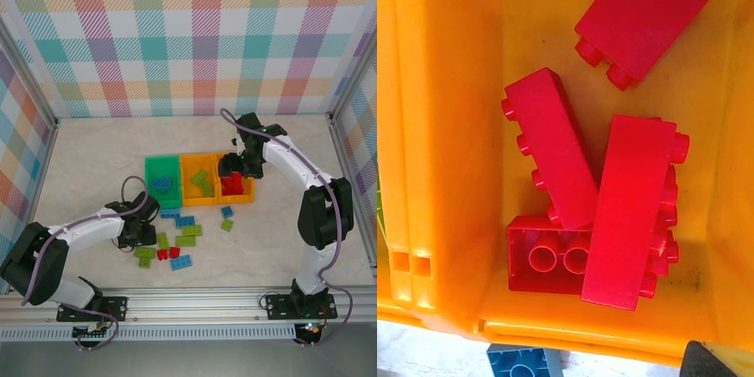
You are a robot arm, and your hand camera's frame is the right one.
The straight-line distance between the gripper tips and the small blue brick at (x=522, y=373) is 126 mm.
